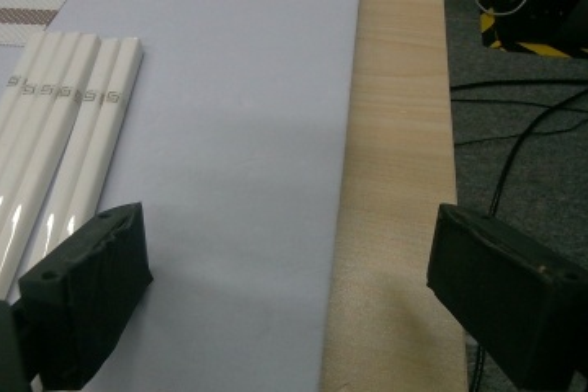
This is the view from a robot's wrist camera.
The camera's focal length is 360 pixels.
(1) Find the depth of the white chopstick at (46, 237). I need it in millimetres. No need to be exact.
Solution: 105
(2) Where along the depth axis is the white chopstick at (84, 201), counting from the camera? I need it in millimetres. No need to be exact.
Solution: 112
